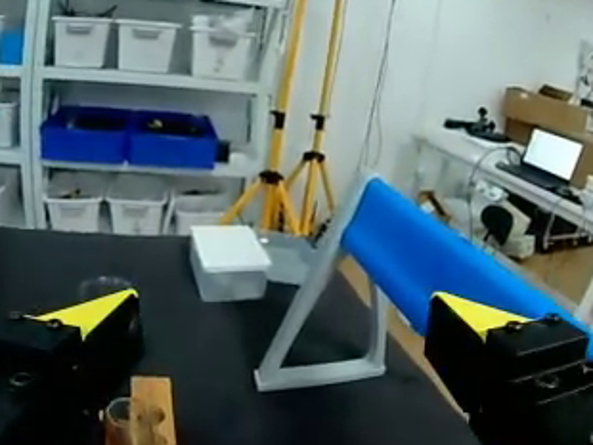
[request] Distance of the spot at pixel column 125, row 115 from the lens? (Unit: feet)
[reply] 6.6 ft
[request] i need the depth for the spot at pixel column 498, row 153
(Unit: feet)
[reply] 6.6 ft
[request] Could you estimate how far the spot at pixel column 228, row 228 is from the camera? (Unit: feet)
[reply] 2.2 ft
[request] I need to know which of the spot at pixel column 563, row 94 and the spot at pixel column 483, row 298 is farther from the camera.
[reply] The spot at pixel column 563, row 94
